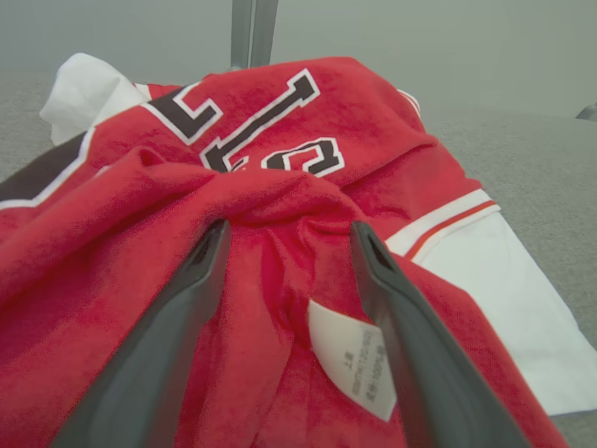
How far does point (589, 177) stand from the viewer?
0.29 meters

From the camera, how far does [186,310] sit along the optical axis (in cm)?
7.2

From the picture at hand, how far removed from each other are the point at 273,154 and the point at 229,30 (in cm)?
50.2

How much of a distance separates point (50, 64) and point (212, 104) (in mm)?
575

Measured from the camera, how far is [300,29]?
0.54 m

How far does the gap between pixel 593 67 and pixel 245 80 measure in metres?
1.01

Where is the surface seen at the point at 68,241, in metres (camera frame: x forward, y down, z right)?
(0.085, 0.005, -0.069)

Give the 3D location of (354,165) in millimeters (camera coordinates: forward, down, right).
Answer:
(132, -25, 24)

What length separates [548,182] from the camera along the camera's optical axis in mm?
263

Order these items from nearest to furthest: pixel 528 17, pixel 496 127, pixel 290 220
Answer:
pixel 290 220 → pixel 496 127 → pixel 528 17

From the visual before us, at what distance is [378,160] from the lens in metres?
0.14

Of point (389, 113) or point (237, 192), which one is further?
point (389, 113)

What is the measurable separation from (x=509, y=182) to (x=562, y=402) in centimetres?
16.3

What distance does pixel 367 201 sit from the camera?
0.473 ft

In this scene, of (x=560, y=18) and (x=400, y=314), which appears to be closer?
(x=400, y=314)

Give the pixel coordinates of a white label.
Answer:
(355, 363)

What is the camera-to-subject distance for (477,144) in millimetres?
279

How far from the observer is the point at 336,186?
121 millimetres

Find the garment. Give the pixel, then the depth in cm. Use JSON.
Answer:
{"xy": [269, 117], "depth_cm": 13.4}
